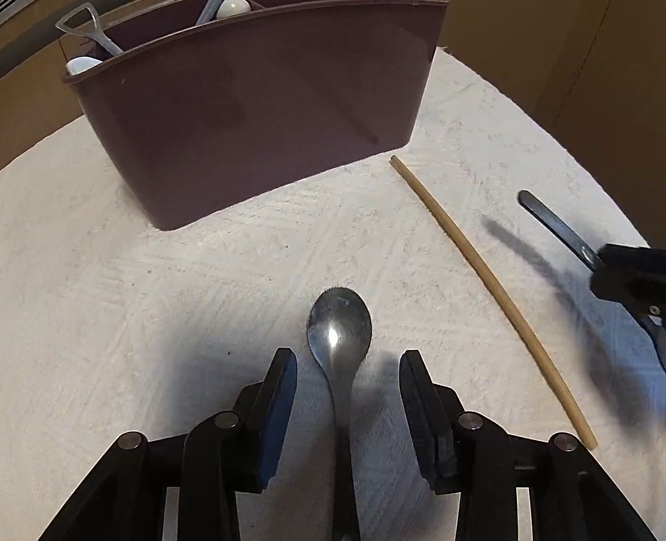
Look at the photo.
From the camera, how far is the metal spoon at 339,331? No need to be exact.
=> I'd estimate 0.14 meters.
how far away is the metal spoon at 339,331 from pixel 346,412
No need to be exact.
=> Straight line: 0.03 meters.
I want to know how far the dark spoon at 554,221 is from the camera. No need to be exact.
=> Roughly 0.14 meters from the viewpoint.
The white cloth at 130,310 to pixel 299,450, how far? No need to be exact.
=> The distance is about 0.11 meters.
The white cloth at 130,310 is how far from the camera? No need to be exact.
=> Approximately 0.15 meters.
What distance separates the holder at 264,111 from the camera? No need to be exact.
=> The camera is 0.14 meters from the holder at 264,111.
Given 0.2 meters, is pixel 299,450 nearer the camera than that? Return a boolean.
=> True
